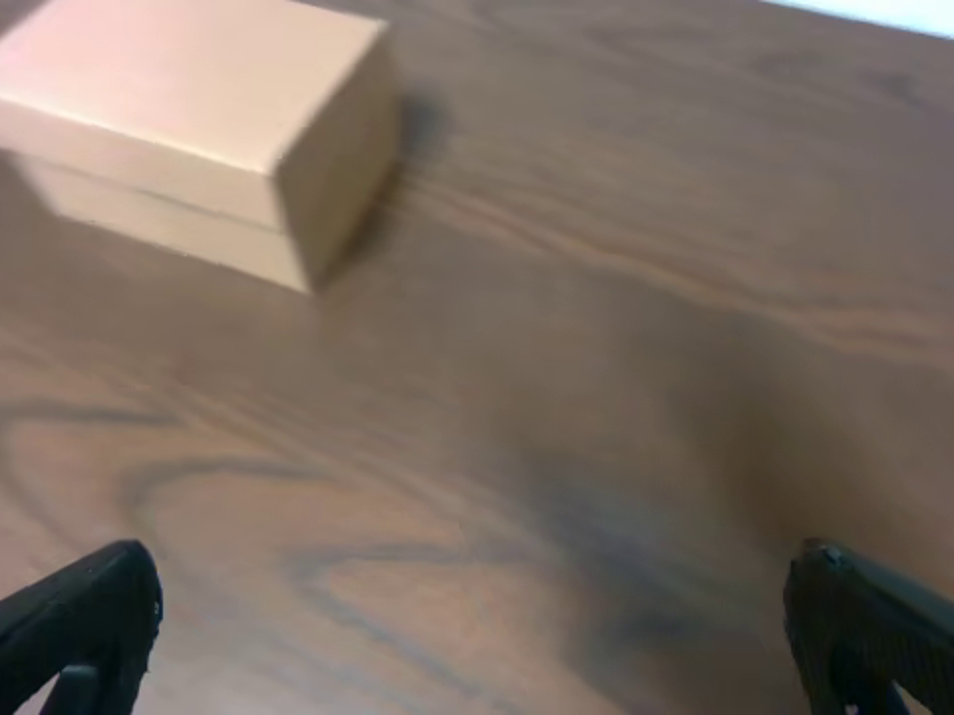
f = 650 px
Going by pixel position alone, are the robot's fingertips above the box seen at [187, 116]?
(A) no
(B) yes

(A) no

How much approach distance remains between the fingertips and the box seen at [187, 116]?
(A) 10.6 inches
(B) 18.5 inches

(A) 10.6 inches

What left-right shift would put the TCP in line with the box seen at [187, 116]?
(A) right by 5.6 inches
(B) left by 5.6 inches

(B) left by 5.6 inches

